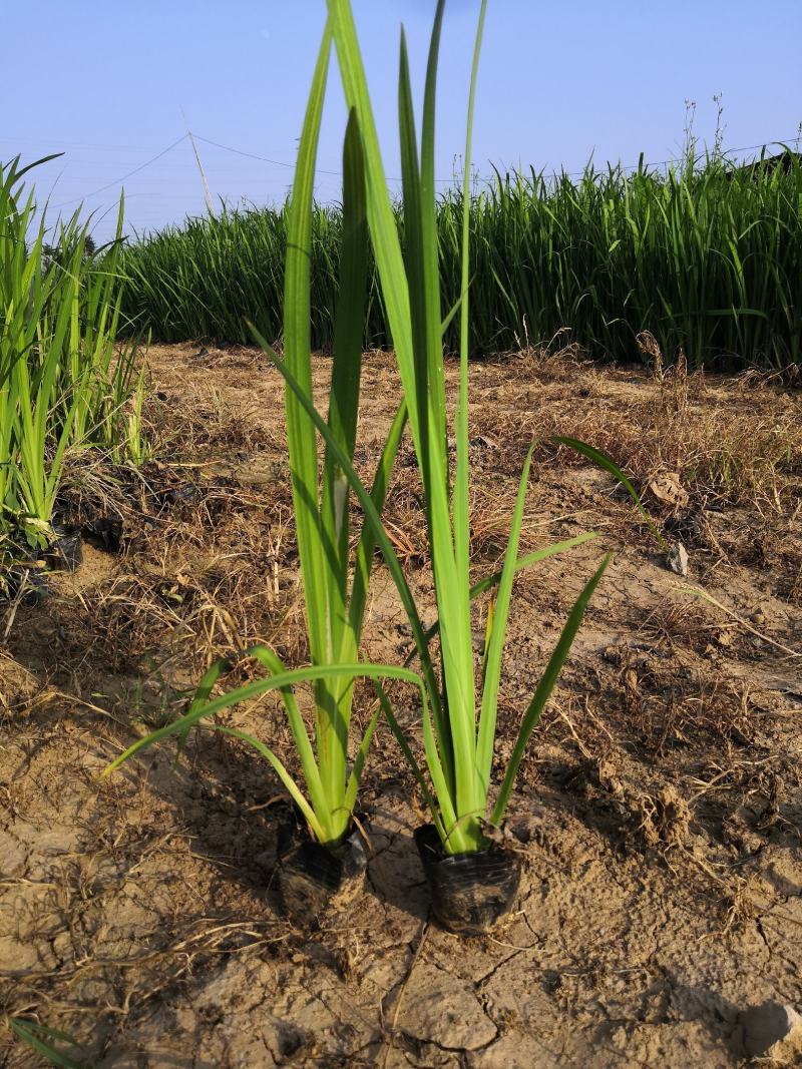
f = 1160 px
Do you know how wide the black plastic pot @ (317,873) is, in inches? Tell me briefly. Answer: To fit around the black plastic pot @ (317,873), the fingers should spread 3.4 inches.
